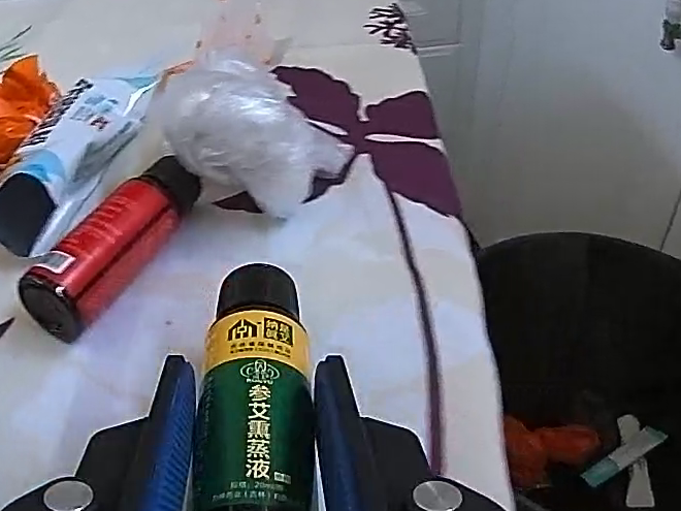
- the red bottle width across (millimetres): 21
- farther from lens, the black bin or the red bottle: black bin
